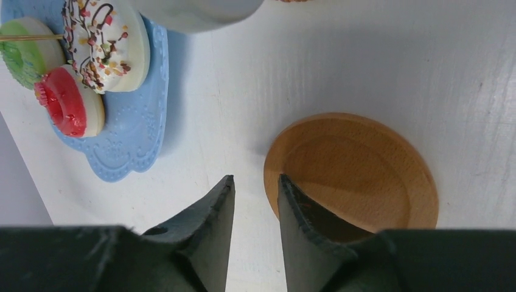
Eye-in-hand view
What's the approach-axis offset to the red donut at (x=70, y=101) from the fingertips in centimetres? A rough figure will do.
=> 9 cm.
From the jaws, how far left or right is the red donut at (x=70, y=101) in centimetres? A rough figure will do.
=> Left 16 cm.
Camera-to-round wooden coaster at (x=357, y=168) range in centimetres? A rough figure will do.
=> 13 cm.
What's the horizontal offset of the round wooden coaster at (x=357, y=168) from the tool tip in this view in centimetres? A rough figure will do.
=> Right 5 cm.
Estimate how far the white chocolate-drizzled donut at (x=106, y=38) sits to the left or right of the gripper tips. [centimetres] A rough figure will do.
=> Left 9 cm.
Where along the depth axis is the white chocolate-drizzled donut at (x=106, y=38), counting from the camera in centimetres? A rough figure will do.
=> 16 cm.
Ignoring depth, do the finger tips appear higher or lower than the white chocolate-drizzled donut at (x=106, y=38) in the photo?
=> Lower.
